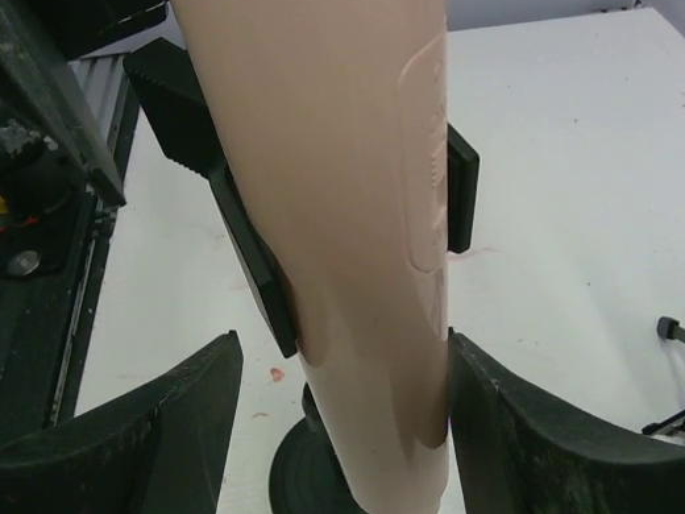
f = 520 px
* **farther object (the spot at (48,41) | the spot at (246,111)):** spot at (48,41)
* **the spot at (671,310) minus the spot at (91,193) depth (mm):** -147
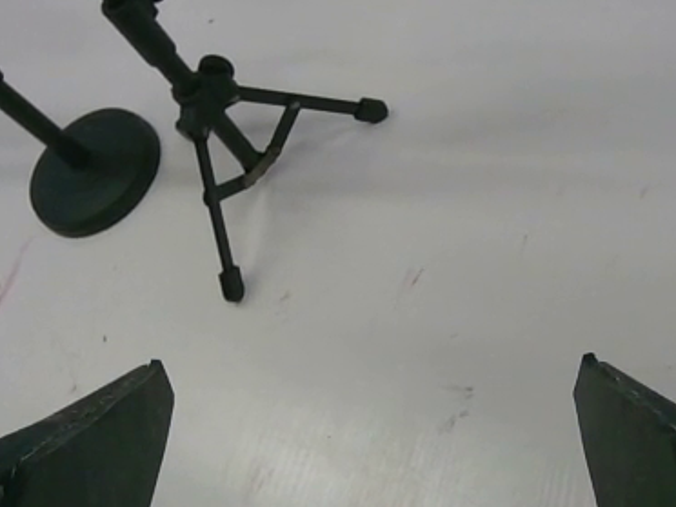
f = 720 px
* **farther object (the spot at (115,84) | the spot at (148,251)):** spot at (115,84)
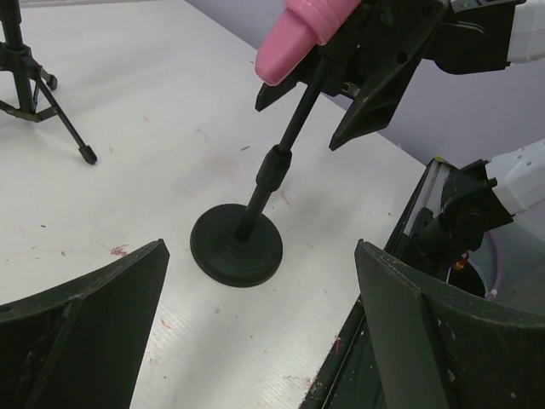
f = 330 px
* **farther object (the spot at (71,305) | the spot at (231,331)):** spot at (231,331)
